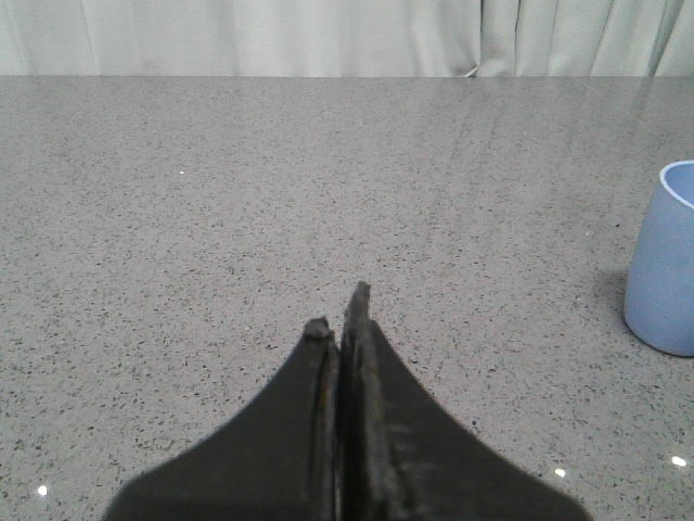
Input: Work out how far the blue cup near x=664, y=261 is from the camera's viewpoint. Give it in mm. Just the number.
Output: 311
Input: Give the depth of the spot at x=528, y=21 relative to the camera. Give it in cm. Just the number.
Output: 74.6
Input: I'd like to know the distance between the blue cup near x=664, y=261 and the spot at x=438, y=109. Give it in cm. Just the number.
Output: 40.7
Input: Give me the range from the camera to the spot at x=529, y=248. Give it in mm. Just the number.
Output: 431
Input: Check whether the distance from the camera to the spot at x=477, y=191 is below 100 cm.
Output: Yes
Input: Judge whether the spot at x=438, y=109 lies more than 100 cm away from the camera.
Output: No
